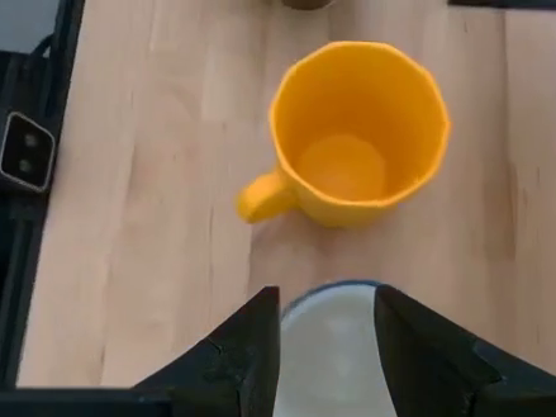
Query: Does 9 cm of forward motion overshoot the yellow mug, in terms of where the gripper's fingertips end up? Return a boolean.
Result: False
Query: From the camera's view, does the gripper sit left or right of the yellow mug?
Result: Left
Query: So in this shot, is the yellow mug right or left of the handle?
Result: Right
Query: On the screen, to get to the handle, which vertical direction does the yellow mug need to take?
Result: Down
